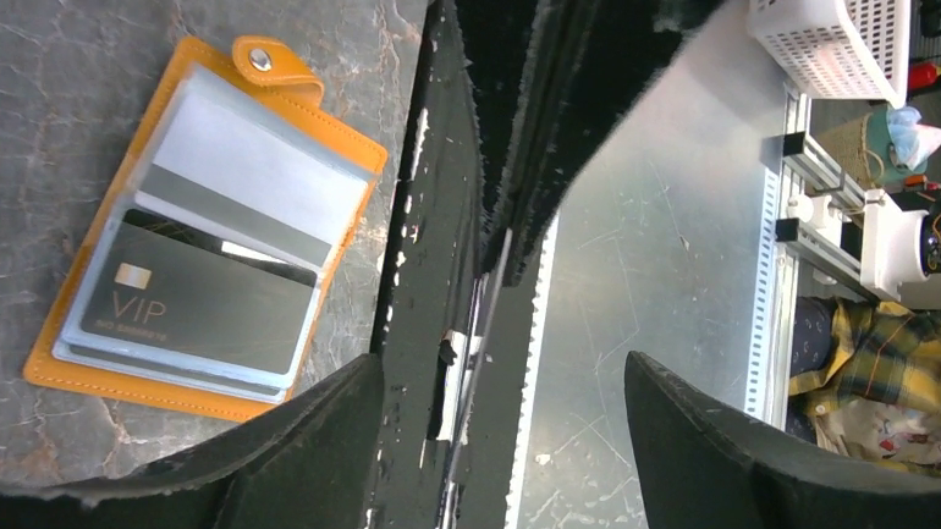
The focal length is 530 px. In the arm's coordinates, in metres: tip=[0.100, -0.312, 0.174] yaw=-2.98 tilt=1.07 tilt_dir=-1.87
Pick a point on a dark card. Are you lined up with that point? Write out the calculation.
Dark card: pixel (196, 296)
Spot straight below the gripper: (311, 338)
Offset right in the image ≈ -0.053 m
Offset up in the image ≈ 0.021 m
Image right, in the arm's axes = (cos(yaw), sin(yaw)) = (cos(-2.98), sin(-2.98)) = (-0.987, -0.161)
Image up, in the arm's axes = (-sin(yaw), cos(yaw)) = (0.161, -0.987)
Move = offset right × image right + offset up × image up = -0.053 × (-0.987, -0.161) + 0.021 × (0.161, -0.987) = (0.056, -0.012) m
New position = tip + move = (0.100, -0.312) + (0.056, -0.012) = (0.156, -0.324) m
Distance to move = √(0.056² + (-0.012)²) = 0.057 m
Lined up (within 0.02 m)? 0.057 ≥ 0.02, so no
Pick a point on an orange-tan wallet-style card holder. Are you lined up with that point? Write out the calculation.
Orange-tan wallet-style card holder: pixel (264, 70)
Spot straight below the gripper: (311, 338)
Offset right in the image ≈ -0.032 m
Offset up in the image ≈ 0.121 m
Image right, in the arm's axes = (cos(yaw), sin(yaw)) = (cos(-2.98), sin(-2.98)) = (-0.987, -0.161)
Image up, in the arm's axes = (-sin(yaw), cos(yaw)) = (0.161, -0.987)
Move = offset right × image right + offset up × image up = -0.032 × (-0.987, -0.161) + 0.121 × (0.161, -0.987) = (0.051, -0.114) m
New position = tip + move = (0.100, -0.312) + (0.051, -0.114) = (0.151, -0.426) m
Distance to move = √(0.051² + (-0.114)²) = 0.125 m
Lined up (within 0.02 m)? 0.125 ≥ 0.02, so no
